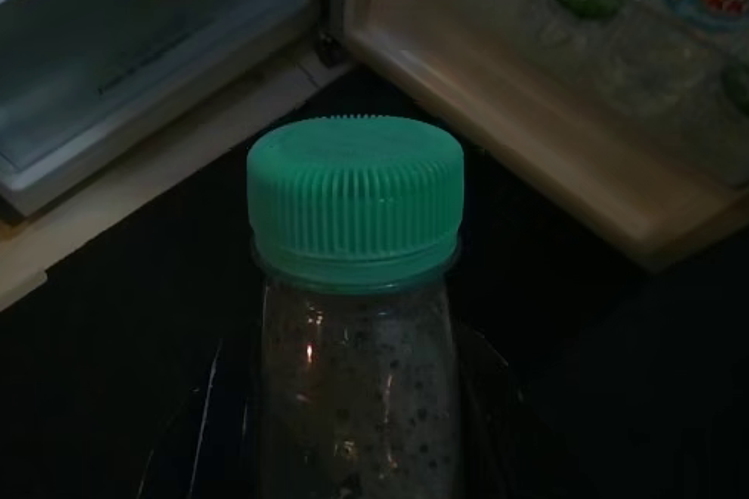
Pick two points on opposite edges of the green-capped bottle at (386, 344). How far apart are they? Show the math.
Actual size ≈ 2.6 cm
Edge pixels: (262, 345), (454, 344)
Apparent size = sqrt((454 - 262)^2 + (345 - 344)^2) = 192 px
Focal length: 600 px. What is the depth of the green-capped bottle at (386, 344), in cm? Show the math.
Distance from the camera = focal length * actual size / apparent size = 600 * 2.6 / 192 = 8.1 cm
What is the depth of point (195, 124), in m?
0.820
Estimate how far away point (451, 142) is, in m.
0.079
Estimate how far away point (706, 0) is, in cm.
35.0
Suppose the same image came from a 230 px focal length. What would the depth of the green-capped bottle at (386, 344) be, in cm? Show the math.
Distance from the camera = focal length * actual size / apparent size = 230 * 2.6 / 192 = 3.1 cm
